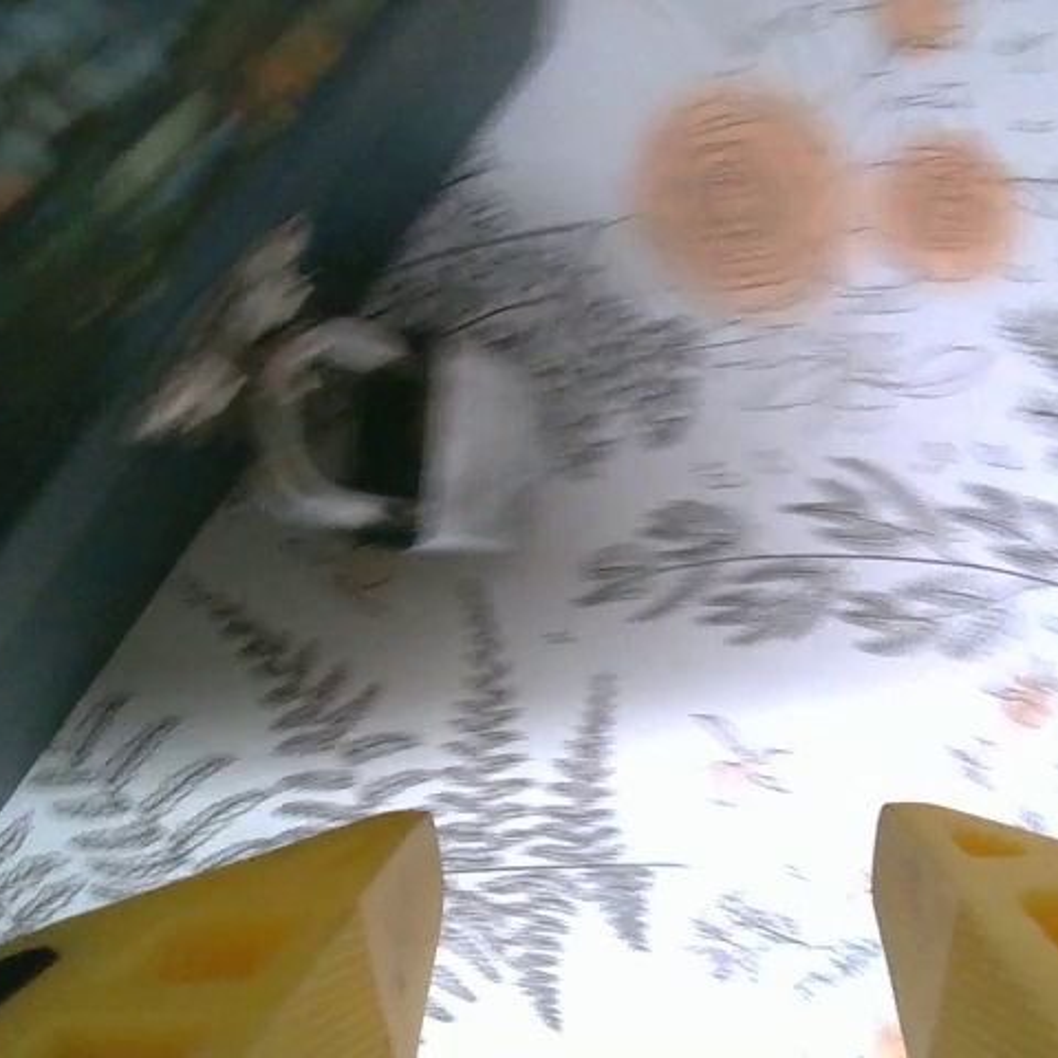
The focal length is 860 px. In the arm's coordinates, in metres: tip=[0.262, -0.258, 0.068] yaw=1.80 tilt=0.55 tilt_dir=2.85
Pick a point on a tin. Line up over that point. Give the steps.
Tin: at (60, 329)
Spot straight below the gripper: (563, 741)
Error right in the picture ≈ -0.050 m
Error up in the picture ≈ 0.048 m
Picture right, in the arm's axes = (cos(yaw), sin(yaw)) = (cos(1.80), sin(1.80)) = (-0.227, 0.974)
Picture up, in the arm's axes = (-sin(yaw), cos(yaw)) = (-0.974, -0.227)
Move = error right × picture right + error up × picture up = -0.050 × (-0.227, 0.974) + 0.048 × (-0.974, -0.227) = (-0.035, -0.060) m
Goal = tip + move = (0.262, -0.258) + (-0.035, -0.060) = (0.227, -0.318) m
Distance to move = √((-0.035)² + (-0.060)²) = 0.069 m
Lined up already (within 0.02 m)? 0.069 ≥ 0.02, so no
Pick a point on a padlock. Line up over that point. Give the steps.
Padlock: at (406, 441)
Spot straight below the gripper: (563, 741)
Error right in the picture ≈ -0.025 m
Error up in the picture ≈ 0.047 m
Picture right, in the arm's axes = (cos(yaw), sin(yaw)) = (cos(1.80), sin(1.80)) = (-0.227, 0.974)
Picture up, in the arm's axes = (-sin(yaw), cos(yaw)) = (-0.974, -0.227)
Move = error right × picture right + error up × picture up = -0.025 × (-0.227, 0.974) + 0.047 × (-0.974, -0.227) = (-0.040, -0.035) m
Goal = tip + move = (0.262, -0.258) + (-0.040, -0.035) = (0.222, -0.293) m
Distance to move = √((-0.040)² + (-0.035)²) = 0.053 m
Lined up already (within 0.02 m)? 0.053 ≥ 0.02, so no
